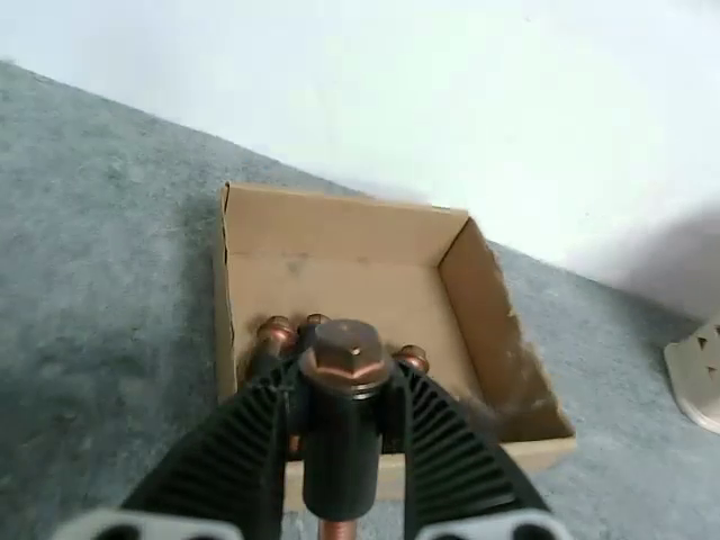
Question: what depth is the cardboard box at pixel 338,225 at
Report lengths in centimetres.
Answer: I'd estimate 31.5 cm.

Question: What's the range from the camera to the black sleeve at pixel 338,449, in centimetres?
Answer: About 11.2 cm.

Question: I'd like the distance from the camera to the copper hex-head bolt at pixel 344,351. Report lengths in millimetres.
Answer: Maybe 109 mm.

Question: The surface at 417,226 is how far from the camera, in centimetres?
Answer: Around 33.3 cm.

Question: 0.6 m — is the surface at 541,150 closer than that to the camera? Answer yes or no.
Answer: Yes

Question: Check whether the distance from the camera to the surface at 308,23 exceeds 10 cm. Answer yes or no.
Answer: Yes

